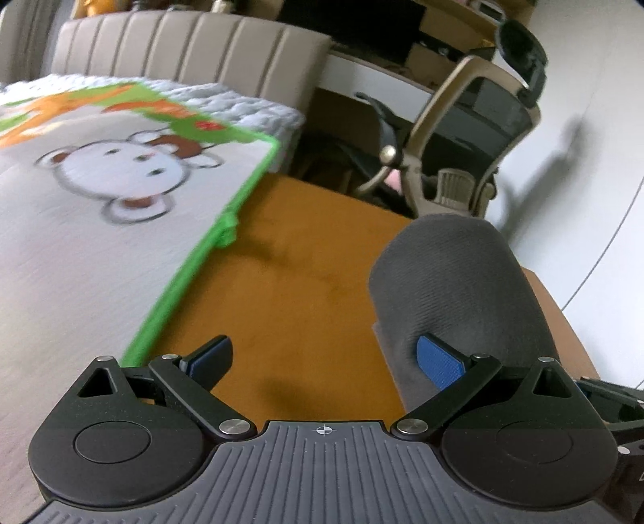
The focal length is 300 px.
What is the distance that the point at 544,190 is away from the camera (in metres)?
0.90

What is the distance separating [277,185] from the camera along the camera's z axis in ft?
1.25

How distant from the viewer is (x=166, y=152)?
0.35 m

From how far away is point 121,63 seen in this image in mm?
887

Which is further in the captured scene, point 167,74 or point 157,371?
point 167,74

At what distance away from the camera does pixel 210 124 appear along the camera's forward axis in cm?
49.9

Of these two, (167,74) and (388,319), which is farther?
(167,74)

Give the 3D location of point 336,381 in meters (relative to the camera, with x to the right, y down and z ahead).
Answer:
(0.008, 0.072, 0.180)

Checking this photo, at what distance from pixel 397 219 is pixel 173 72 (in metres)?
1.16

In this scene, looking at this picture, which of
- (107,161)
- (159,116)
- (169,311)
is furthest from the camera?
(159,116)

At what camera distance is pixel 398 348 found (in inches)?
5.73

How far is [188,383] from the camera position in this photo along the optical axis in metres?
0.08

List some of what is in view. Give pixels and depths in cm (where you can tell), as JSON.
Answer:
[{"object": "bed", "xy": [249, 109]}, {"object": "garment", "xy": [459, 290], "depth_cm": 14.6}, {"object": "padded beige headboard", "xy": [192, 53], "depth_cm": 90.8}, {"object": "office chair", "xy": [474, 133], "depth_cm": 77.6}, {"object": "play mat", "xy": [100, 225], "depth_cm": 19.7}]

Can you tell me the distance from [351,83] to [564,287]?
3.601 feet

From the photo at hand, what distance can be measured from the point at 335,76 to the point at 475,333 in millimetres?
1224

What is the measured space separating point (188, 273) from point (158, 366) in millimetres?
127

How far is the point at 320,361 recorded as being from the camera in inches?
7.46

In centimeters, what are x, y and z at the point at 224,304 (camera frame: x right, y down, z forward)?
(-6.8, 2.6, 19.9)
